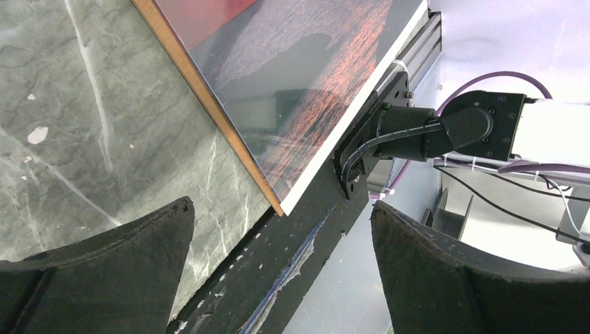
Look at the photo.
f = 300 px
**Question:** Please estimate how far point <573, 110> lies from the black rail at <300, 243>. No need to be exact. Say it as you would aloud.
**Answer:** Twenty-six centimetres

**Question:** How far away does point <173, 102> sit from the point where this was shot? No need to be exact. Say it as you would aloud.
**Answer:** Seventeen centimetres

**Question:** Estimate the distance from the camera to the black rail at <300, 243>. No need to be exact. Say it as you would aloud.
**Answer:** Thirty centimetres

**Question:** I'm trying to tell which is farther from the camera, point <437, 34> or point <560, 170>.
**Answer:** Point <437, 34>

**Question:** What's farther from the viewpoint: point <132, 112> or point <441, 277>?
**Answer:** Point <132, 112>

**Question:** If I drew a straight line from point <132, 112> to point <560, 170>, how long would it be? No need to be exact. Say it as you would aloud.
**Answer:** Thirty-four centimetres

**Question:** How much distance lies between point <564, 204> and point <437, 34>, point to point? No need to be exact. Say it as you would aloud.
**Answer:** Forty-one centimetres

